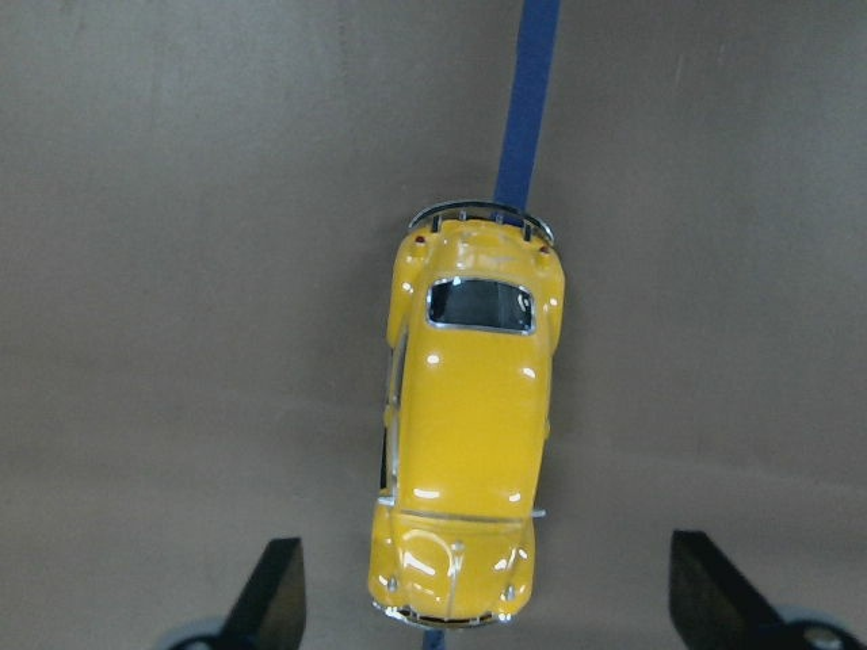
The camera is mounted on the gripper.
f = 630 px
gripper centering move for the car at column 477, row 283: 0.1 centimeters to the left, 6.8 centimeters up
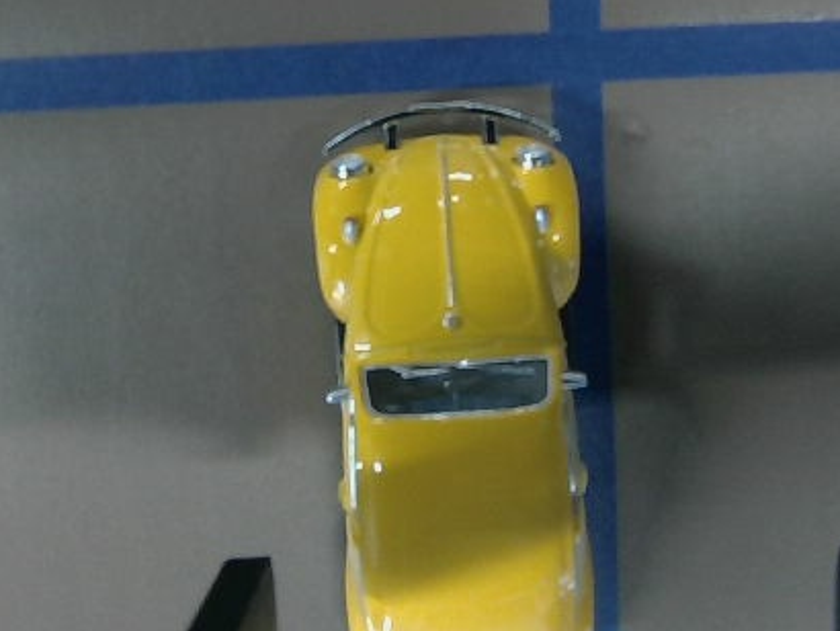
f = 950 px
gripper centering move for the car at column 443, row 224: 1.8 centimeters to the left, 6.0 centimeters up
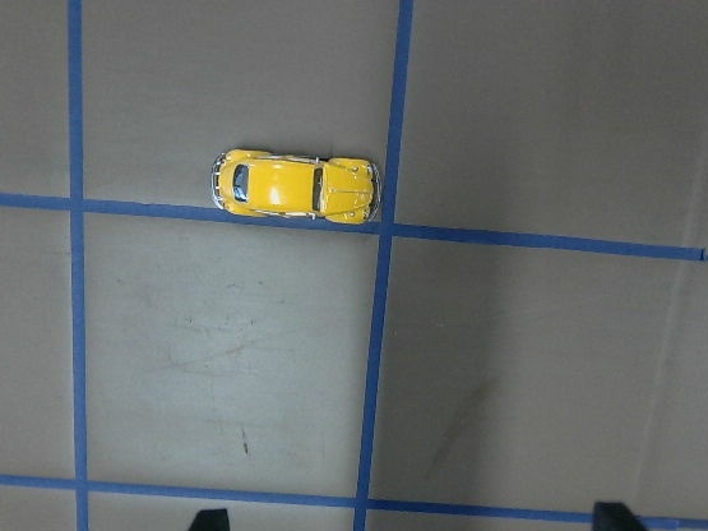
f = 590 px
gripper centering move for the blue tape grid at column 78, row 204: 23.5 centimeters to the left, 10.4 centimeters up
